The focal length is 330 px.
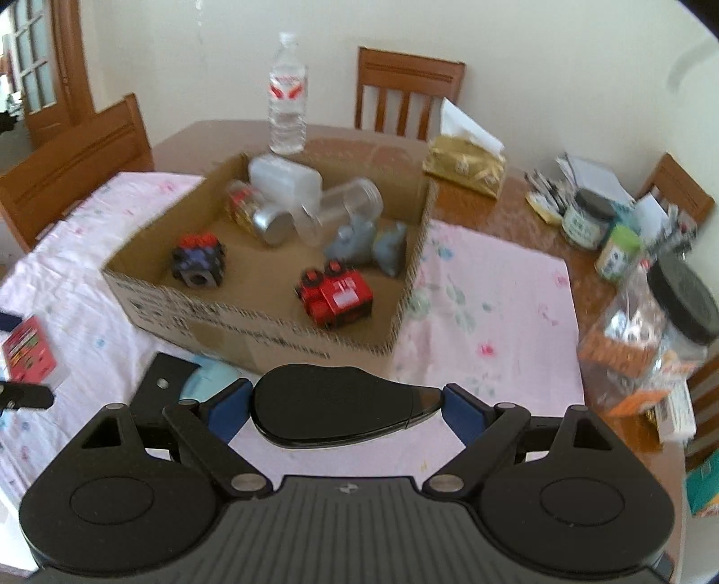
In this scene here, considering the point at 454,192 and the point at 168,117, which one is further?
the point at 168,117

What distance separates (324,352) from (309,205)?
0.176 m

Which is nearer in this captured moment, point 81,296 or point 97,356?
point 97,356

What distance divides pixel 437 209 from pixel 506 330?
0.695ft

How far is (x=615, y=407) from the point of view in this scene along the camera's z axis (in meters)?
0.225

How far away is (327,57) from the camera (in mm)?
1016

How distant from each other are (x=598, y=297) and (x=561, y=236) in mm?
125

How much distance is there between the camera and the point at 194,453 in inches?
2.52

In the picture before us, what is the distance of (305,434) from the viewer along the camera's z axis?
116 millimetres

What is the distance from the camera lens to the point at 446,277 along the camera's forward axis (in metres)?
0.348

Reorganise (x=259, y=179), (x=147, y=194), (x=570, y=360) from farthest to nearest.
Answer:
(x=147, y=194), (x=259, y=179), (x=570, y=360)

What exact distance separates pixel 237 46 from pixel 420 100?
2.617 feet

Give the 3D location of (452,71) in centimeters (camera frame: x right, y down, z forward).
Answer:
(36.3, -82.9, 91.5)

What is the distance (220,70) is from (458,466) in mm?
1610

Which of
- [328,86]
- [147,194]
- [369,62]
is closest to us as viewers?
[147,194]

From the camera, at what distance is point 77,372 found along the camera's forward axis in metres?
0.243

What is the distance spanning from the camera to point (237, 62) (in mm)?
1078

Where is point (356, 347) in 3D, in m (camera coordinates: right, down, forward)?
(0.005, 0.023, 0.192)

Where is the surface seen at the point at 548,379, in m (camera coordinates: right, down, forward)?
(0.188, 0.068, 0.270)

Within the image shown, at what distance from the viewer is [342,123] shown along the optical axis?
47.95 inches

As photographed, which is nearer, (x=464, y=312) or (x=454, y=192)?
(x=464, y=312)

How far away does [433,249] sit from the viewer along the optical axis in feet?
1.243

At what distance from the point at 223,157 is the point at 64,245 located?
31.6cm
